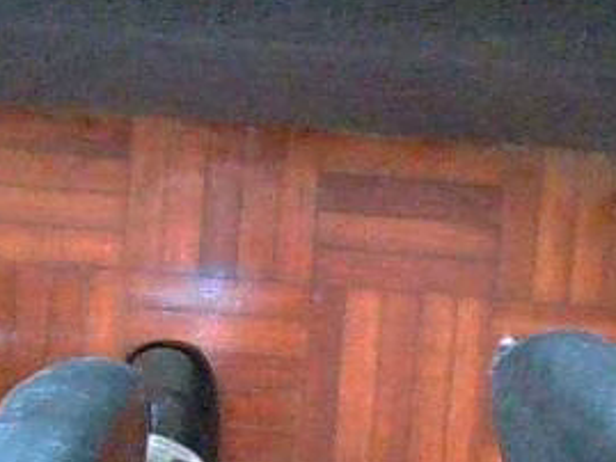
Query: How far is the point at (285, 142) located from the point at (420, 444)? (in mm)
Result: 238 mm
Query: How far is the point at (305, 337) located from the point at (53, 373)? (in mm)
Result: 574 mm
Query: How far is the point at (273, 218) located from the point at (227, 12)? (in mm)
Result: 297 mm
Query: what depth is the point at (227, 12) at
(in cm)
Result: 36.9 cm
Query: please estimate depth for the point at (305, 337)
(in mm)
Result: 658 mm
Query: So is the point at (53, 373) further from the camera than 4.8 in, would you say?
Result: no
